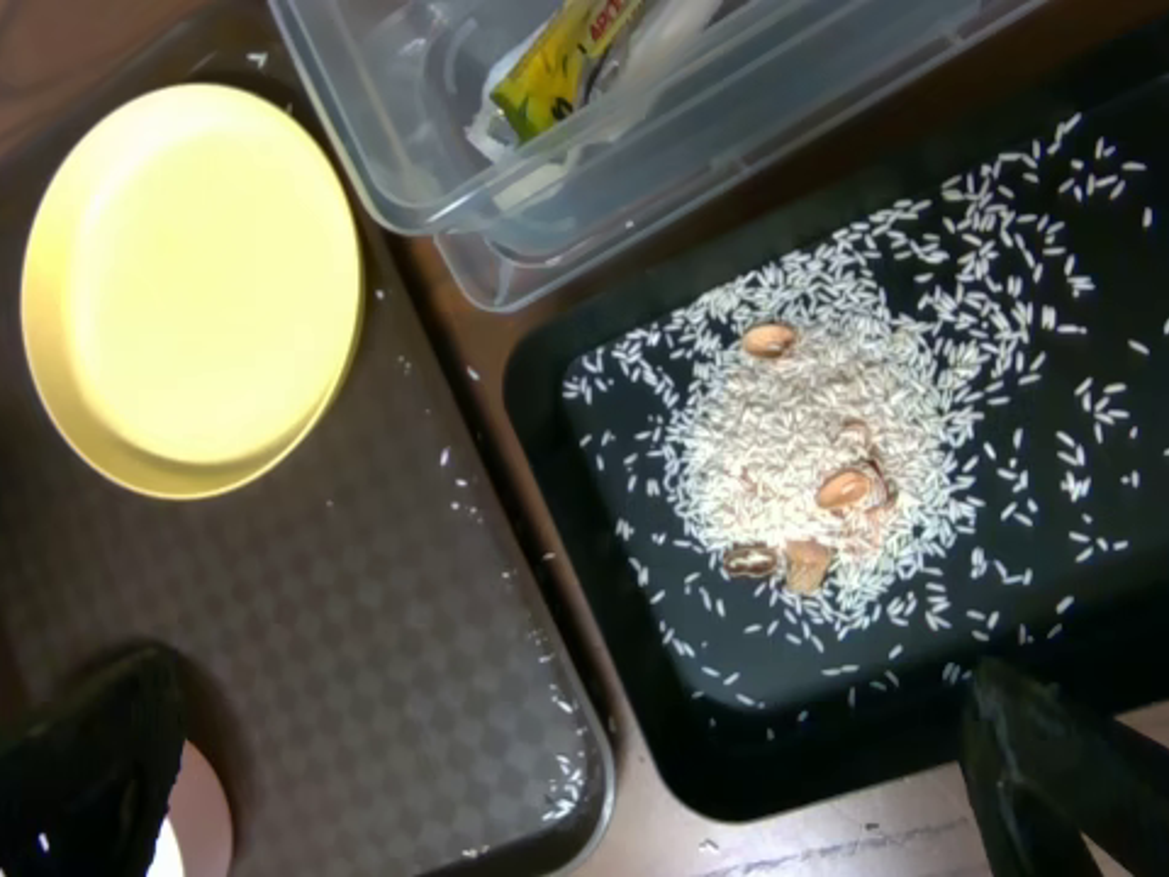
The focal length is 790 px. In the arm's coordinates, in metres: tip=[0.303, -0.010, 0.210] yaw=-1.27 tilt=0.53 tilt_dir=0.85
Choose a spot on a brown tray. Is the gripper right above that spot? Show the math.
Brown tray: pixel (398, 729)
Spot straight below the gripper: (727, 536)
Gap right in the picture: about -0.141 m
Gap up in the picture: about -0.090 m
Picture right, in the arm's axes = (cos(yaw), sin(yaw)) = (cos(-1.27), sin(-1.27)) = (0.296, -0.955)
Picture up, in the arm's axes = (-sin(yaw), cos(yaw)) = (0.955, 0.296)
Move = gap right * picture right + gap up * picture up = -0.141 * (0.296, -0.955) + (-0.090) * (0.955, 0.296) = (-0.128, 0.108) m
Target = tip + move = (0.303, -0.010) + (-0.128, 0.108) = (0.175, 0.098) m
Distance to move = sqrt((-0.128)^2 + 0.108^2) = 0.167 m
Lined up (within 0.02 m)? 0.167 >= 0.02, so no
